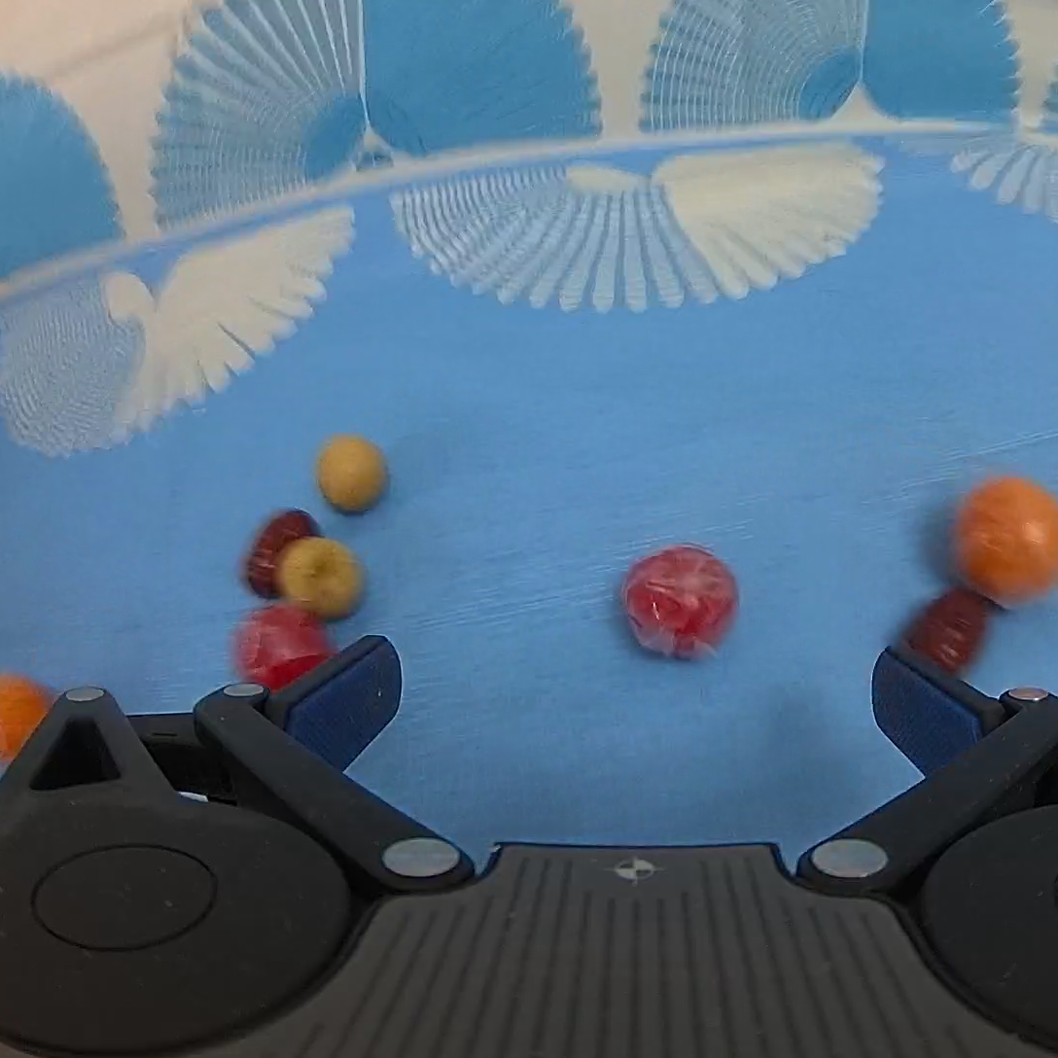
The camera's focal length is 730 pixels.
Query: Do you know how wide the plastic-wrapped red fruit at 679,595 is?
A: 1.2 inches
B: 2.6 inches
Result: A
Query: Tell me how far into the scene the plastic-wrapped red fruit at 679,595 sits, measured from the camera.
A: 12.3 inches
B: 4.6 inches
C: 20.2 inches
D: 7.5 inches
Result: D
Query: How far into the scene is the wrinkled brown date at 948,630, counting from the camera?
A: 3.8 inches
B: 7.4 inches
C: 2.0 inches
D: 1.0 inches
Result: B
